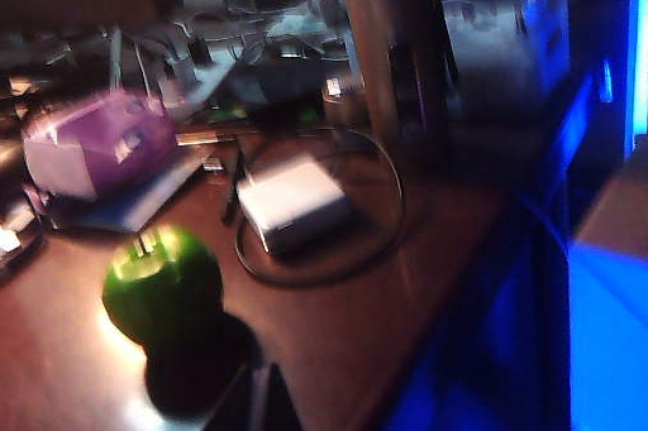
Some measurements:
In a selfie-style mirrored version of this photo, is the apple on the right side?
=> yes
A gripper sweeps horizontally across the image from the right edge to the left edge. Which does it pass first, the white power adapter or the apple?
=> the white power adapter
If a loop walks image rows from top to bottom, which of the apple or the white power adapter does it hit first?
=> the white power adapter
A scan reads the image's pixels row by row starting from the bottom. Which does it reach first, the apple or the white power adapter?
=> the apple
